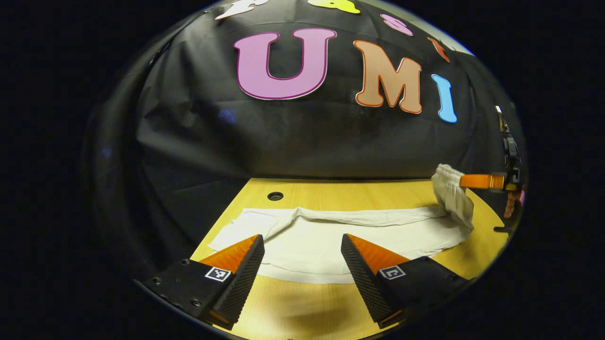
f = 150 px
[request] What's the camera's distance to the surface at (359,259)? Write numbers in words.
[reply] Eight centimetres.
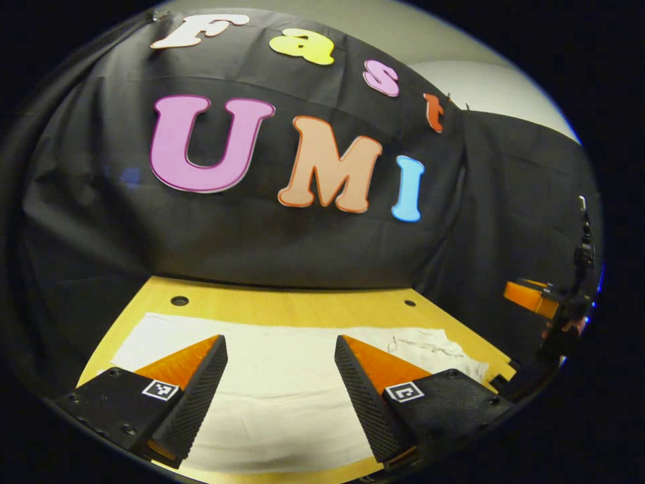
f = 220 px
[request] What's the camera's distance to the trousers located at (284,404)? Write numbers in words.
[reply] Twenty-six centimetres.
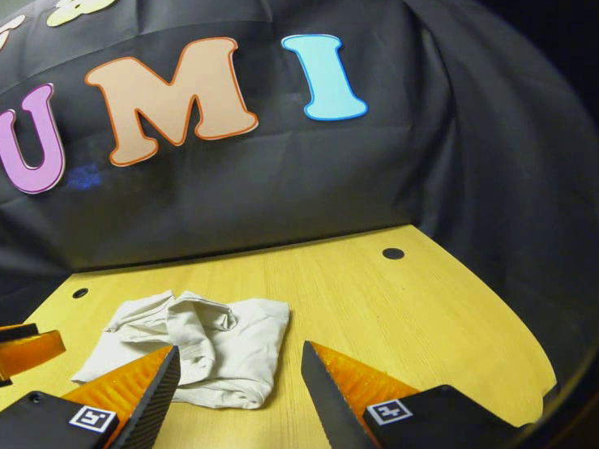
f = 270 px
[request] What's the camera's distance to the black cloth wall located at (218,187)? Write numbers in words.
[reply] Fifty-eight centimetres.
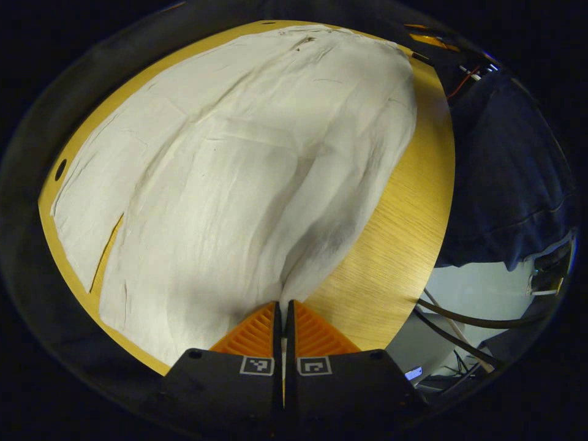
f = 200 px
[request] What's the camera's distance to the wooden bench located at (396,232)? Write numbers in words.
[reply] Fifteen centimetres.
